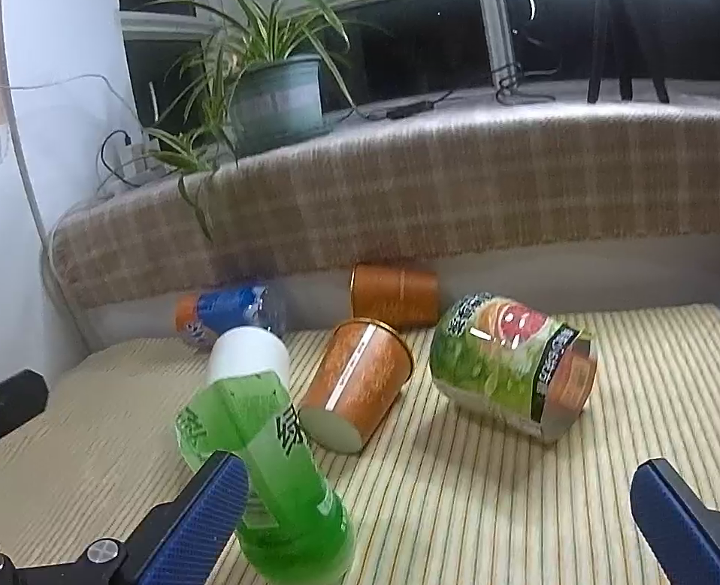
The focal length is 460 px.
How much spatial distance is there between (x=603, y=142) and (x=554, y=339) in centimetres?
23.1

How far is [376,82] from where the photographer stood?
1161 mm

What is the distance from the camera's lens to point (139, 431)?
1.357 feet

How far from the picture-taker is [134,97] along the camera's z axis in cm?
81.8

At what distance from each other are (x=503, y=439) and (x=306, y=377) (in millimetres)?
203

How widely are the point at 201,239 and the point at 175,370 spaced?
0.156 m

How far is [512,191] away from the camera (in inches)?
16.60

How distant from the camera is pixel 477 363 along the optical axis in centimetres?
29.1

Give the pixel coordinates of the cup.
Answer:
(356, 384)

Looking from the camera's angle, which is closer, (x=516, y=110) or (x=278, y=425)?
(x=278, y=425)

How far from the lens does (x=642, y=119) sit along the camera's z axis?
35.7 centimetres

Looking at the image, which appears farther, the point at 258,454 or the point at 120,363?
the point at 120,363

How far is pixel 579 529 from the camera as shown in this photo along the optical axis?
0.724ft

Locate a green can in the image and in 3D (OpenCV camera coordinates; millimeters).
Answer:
[507,369], at (91, 48, 275)

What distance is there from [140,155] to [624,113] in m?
0.760

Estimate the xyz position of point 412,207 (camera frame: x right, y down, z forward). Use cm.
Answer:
(5.1, -8.5, 45.5)

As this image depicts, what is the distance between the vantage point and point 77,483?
0.354 metres

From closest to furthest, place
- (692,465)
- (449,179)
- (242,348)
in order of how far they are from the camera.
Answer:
(692,465) → (242,348) → (449,179)

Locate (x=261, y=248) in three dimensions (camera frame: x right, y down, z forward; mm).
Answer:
(-114, -50, 522)
